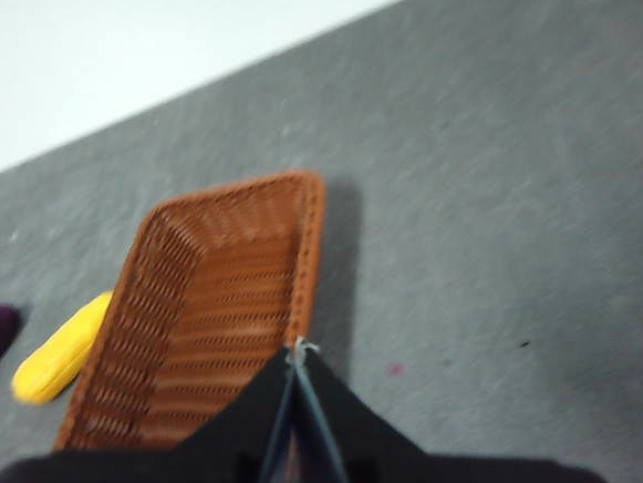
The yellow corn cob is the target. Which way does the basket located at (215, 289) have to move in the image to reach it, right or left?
left

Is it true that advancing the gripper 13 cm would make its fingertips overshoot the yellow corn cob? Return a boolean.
false

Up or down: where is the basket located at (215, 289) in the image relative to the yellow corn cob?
up

